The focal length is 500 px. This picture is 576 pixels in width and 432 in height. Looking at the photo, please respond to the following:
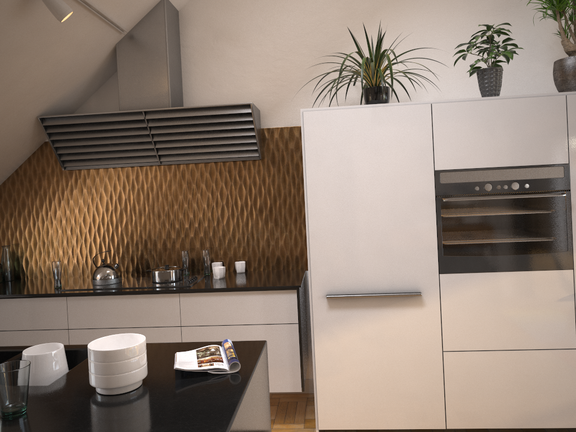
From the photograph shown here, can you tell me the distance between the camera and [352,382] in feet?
9.61

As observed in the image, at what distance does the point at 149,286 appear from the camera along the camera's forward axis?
3.31m

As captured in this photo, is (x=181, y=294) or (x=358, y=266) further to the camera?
(x=181, y=294)

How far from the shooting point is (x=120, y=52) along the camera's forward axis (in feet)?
11.5

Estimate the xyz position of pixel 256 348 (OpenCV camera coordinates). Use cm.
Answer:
(-12, 60, 195)

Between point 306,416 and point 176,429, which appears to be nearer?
point 176,429

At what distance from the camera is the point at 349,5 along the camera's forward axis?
367 cm

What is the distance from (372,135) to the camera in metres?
2.89

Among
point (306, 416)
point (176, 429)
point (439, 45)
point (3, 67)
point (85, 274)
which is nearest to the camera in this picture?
point (176, 429)

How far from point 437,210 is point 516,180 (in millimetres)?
472

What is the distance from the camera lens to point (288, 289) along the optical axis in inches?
124

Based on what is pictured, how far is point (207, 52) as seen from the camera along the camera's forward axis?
377 cm

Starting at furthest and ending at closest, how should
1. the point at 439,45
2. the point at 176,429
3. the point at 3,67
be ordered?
the point at 439,45 > the point at 3,67 > the point at 176,429

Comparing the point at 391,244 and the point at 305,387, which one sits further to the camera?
the point at 305,387

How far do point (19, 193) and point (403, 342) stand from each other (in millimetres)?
3087

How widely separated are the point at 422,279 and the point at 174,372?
1645 millimetres

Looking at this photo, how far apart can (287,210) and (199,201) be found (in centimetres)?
68

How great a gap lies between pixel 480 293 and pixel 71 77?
118 inches

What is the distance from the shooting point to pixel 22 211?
3.92 meters

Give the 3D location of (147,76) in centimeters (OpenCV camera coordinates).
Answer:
(-99, -83, 350)

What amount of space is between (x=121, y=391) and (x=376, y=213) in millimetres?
1764

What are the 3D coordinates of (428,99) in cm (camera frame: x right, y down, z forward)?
(102, -70, 363)

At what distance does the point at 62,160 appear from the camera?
375 cm
